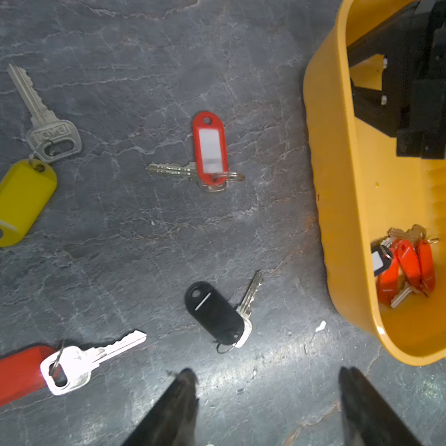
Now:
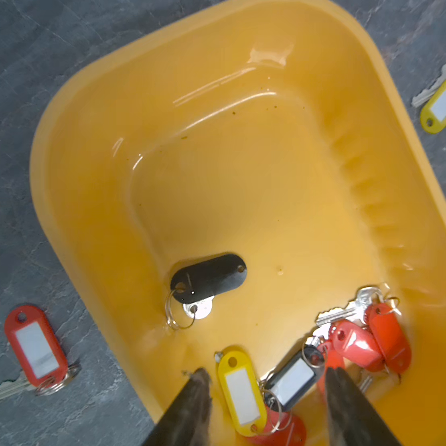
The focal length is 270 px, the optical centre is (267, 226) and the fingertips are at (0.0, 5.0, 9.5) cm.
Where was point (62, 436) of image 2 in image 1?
[199, 233]
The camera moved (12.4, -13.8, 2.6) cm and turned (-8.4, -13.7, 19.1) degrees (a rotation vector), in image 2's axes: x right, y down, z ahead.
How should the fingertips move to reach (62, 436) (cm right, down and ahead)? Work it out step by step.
Match in image 1: (199, 233)
Lens distortion: small
With the camera's turn undone = (199, 233) rotated by (8.4, 13.7, -19.1) degrees = (263, 205)
Parallax in y = 205 - 436 = -231 px
Pixels from centre = 205 - 226 = -21 px
Depth = (focal length · move down - pixels from centre · move ahead) / parallax = (270 · (-13.8) - (-21) · 2.6) / (-231) = (-3726 - (-54.6)) / (-231) = -3671.4 / (-231) = 15.9 cm
Right of the camera ≈ -12.2 cm
Down from the camera ≈ 11.7 cm
From the fingertips = (right, down, depth) - fingertips = (-12.2, 11.7, 15.9) - (0.0, 5.0, 9.5) = (-12.2, 6.7, 6.4) cm
Between the fingers? no
